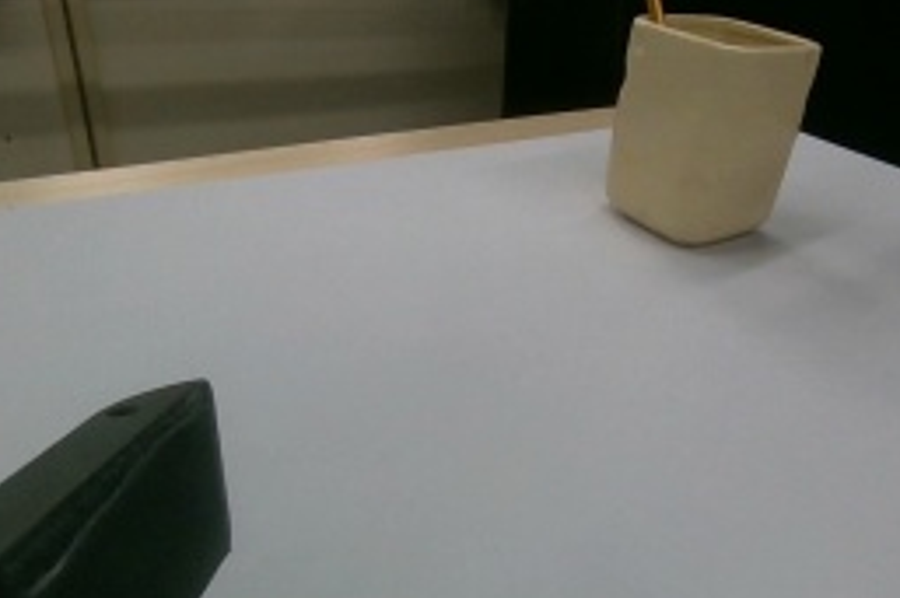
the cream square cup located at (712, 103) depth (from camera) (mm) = 383
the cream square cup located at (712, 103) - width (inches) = 3.8
